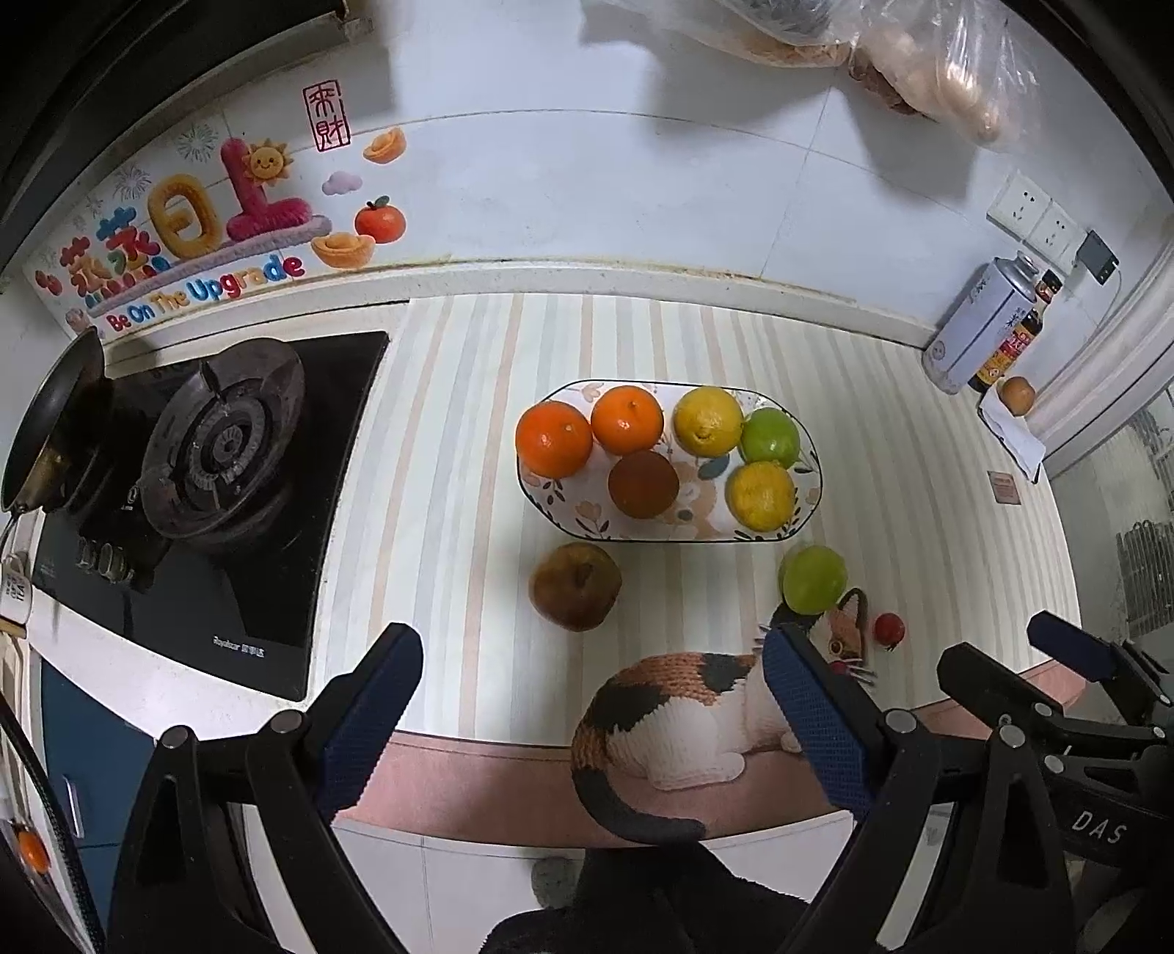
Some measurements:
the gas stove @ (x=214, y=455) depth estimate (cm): 36.6
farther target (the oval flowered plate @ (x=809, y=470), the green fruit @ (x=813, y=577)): oval flowered plate
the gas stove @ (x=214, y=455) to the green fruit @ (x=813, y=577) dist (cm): 60.2
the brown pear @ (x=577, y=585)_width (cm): 6.0
